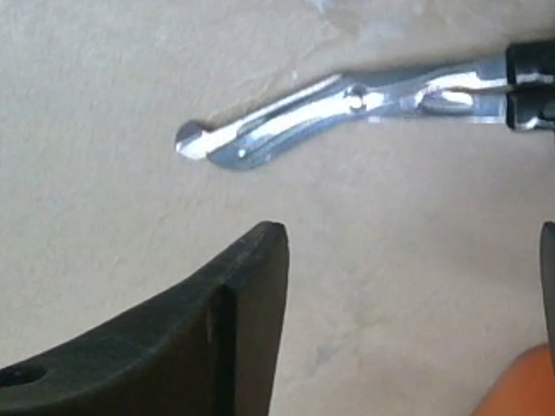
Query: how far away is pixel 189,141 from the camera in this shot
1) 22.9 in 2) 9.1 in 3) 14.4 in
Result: 2) 9.1 in
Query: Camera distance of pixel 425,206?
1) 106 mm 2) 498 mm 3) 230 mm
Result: 3) 230 mm
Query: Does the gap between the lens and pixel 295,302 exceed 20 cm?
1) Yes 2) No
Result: 1) Yes
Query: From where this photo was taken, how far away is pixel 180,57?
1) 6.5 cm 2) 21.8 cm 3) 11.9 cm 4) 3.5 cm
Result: 2) 21.8 cm
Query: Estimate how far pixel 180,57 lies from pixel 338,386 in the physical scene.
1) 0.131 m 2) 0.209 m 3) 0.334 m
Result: 1) 0.131 m
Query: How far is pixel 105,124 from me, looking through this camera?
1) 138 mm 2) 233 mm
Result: 2) 233 mm
